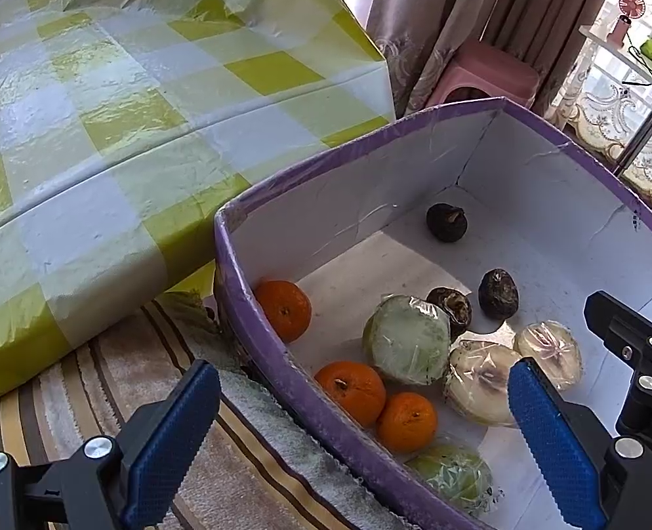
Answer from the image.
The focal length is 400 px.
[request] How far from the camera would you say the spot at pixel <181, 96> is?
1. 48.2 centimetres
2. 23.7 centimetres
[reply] 2.
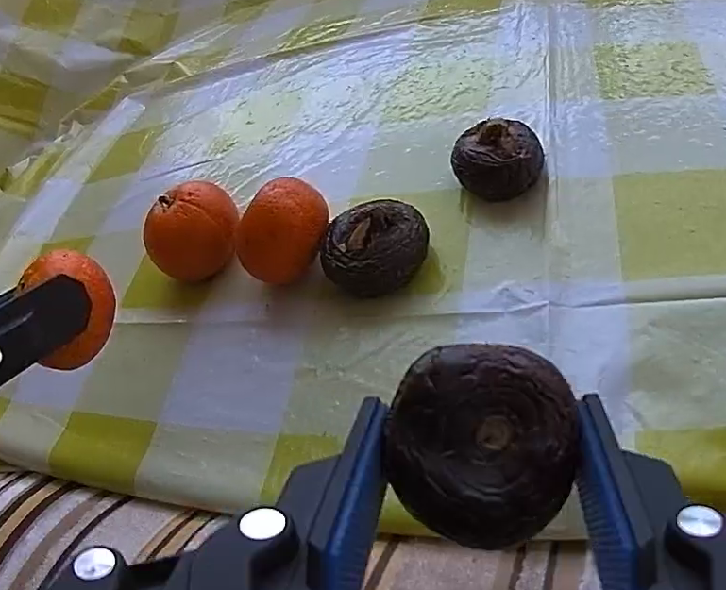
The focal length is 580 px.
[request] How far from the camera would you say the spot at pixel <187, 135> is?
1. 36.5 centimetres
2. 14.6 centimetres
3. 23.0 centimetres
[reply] 1.
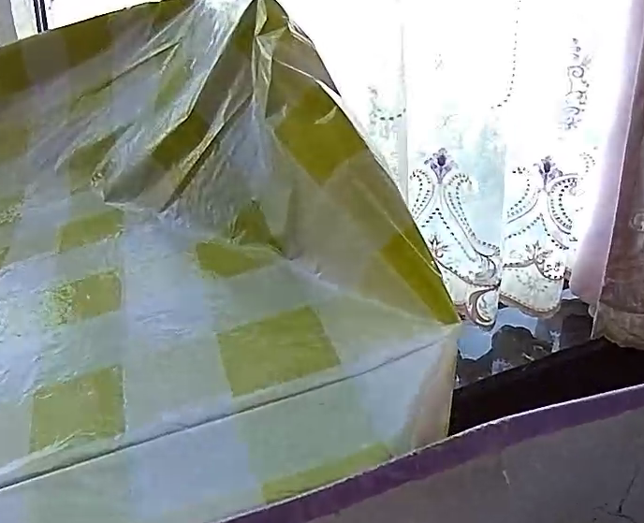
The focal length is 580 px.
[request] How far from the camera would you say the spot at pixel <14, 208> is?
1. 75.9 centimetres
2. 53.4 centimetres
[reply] 2.
